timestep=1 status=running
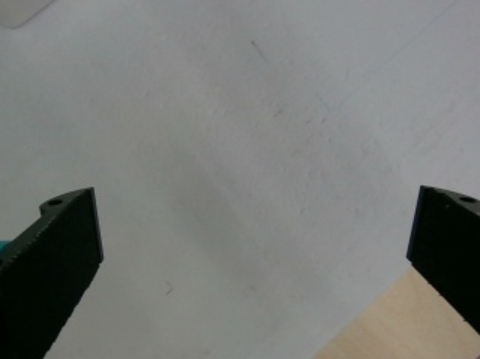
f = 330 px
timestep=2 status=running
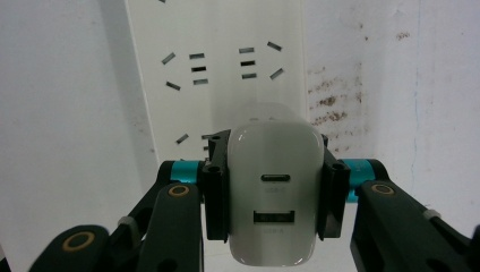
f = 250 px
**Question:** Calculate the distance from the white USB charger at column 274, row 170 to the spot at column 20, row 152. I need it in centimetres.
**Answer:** 17.5 centimetres

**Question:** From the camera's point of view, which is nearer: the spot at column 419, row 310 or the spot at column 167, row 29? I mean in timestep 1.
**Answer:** the spot at column 167, row 29

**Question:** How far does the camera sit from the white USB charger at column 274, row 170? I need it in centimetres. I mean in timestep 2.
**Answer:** 7.9 centimetres

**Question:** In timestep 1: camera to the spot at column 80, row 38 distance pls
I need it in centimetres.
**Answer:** 17.7 centimetres

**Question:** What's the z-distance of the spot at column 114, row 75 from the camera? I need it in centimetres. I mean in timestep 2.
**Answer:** 15.1 centimetres

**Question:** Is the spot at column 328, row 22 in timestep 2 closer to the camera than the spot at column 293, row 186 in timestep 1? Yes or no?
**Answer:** yes

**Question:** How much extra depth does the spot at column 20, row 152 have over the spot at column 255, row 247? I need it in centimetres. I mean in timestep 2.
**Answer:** 7.5 centimetres

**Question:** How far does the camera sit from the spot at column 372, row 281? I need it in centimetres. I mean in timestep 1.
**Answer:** 22.6 centimetres

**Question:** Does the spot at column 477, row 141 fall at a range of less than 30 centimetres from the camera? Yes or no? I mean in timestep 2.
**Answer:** yes

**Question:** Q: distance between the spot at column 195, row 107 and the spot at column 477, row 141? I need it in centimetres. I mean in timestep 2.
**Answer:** 19.6 centimetres

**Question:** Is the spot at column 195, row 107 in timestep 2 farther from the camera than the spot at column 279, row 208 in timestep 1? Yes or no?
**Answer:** no

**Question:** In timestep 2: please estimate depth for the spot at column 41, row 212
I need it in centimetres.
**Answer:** 17.0 centimetres

